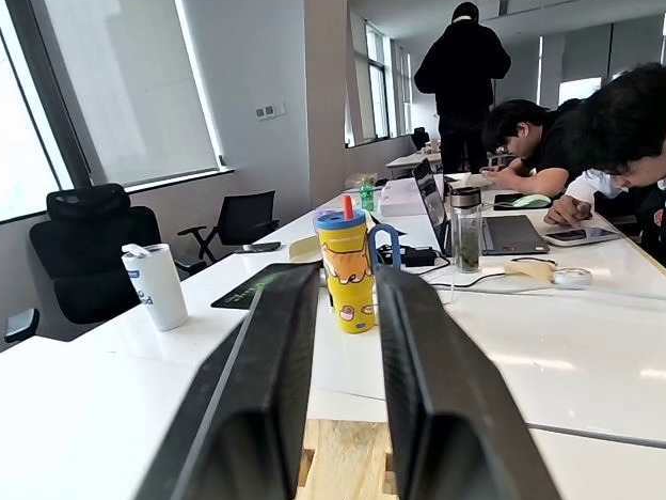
If I'm looking through this camera, how far away is the spot at pixel <508, 118>?
approx. 135.1 cm

Tell me the distance from the camera to the spot at pixel <546, 316>.
approx. 52.3 cm

Does the spot at pixel <549, 137> lie beyond 210 cm of the camera? Reply YES or NO.
NO

Distance of the spot at pixel <386, 269> from camera < 6 cm? Reply YES or NO.
NO

Of the spot at pixel <567, 452> and the spot at pixel <52, 144>, which lies nearer to the camera?
the spot at pixel <567, 452>

Where along the depth axis is the spot at pixel <537, 310>, counting from the camera?
approx. 54.4 cm

